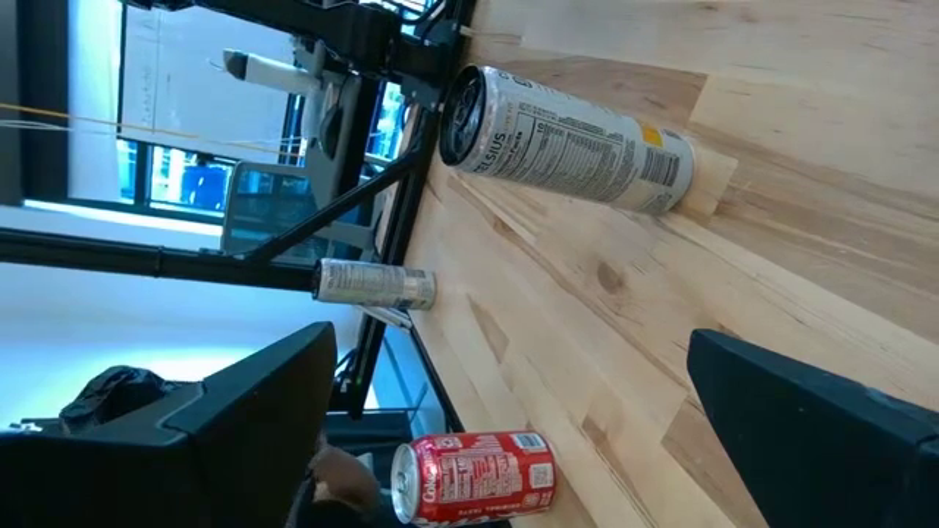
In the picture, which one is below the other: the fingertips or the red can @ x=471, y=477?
The red can @ x=471, y=477
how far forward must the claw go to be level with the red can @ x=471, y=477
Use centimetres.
Around 17.5 cm
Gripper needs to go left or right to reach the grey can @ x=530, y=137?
Right
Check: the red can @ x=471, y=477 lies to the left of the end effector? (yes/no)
Yes
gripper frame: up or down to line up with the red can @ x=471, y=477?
Down
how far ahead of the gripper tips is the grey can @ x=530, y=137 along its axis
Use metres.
Around 0.162 m
